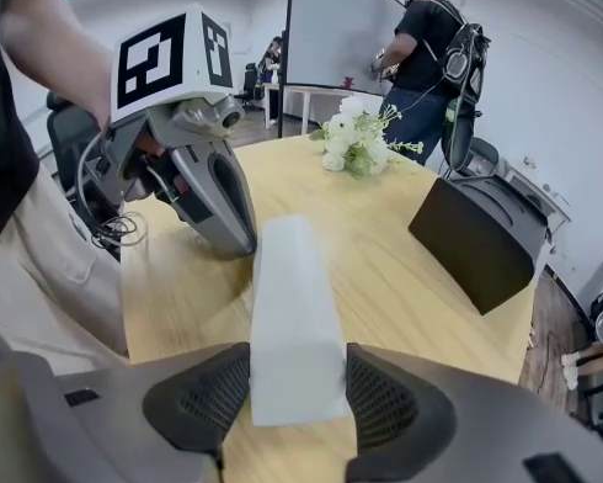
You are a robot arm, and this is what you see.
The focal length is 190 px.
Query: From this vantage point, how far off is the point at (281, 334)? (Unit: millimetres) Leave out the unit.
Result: 120
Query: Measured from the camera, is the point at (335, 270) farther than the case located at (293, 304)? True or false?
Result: true
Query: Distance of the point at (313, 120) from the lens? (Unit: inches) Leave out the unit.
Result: 130.4
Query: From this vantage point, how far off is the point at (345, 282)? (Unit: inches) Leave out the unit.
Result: 7.0
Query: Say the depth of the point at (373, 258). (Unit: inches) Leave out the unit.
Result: 8.0
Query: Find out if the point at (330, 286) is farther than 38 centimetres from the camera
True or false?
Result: false
